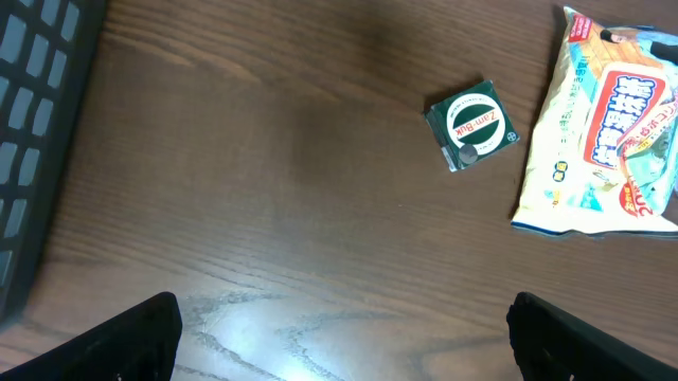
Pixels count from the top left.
(1) More than 11 cm wide: is that true of the dark green packet?
Options: Yes | No
Solution: No
(2) From the camera, how far is the dark green packet?
Options: 30.2 cm | 46.6 cm
Solution: 30.2 cm
